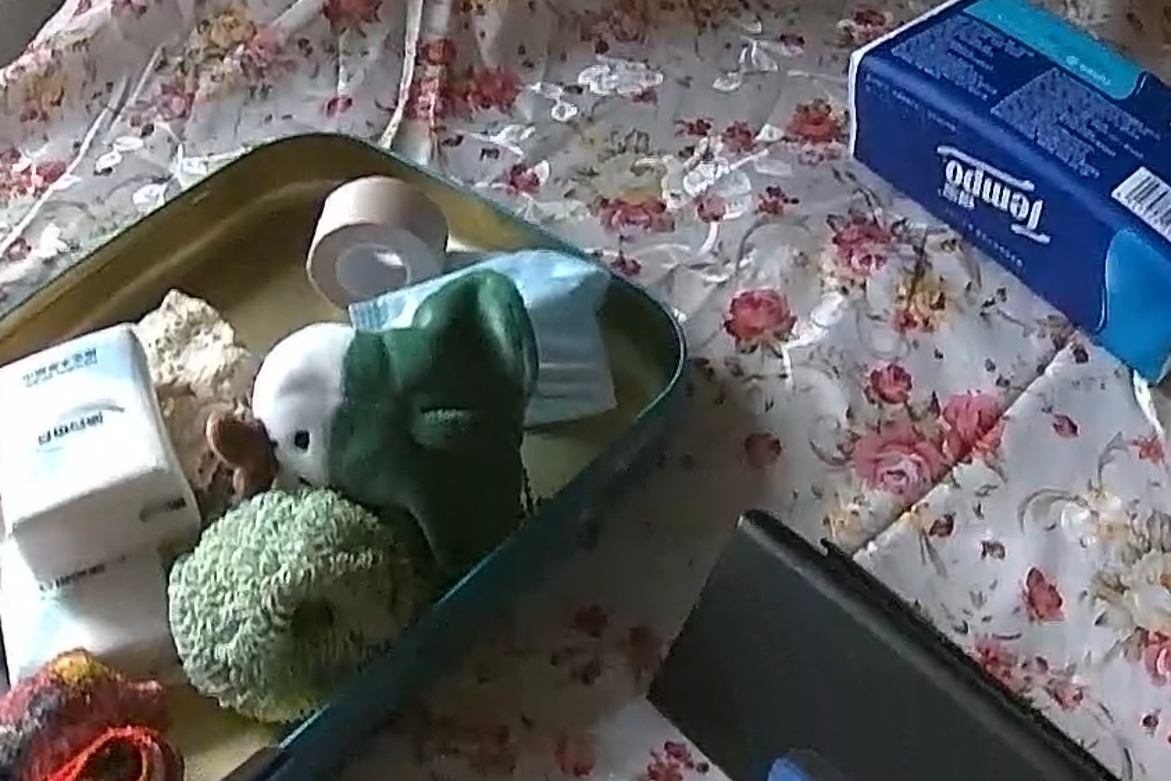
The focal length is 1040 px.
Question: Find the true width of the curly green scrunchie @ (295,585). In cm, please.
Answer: Just about 6.3 centimetres.

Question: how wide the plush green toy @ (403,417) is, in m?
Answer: That'd be about 0.062 metres.

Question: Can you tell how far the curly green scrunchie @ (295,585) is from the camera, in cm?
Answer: Approximately 23.9 centimetres.

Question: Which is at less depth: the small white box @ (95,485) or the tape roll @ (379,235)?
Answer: The small white box is nearer the lens.

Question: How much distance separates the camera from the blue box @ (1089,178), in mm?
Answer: Close to 299 millimetres.

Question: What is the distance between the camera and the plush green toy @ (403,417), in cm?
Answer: It's about 26.5 centimetres away.

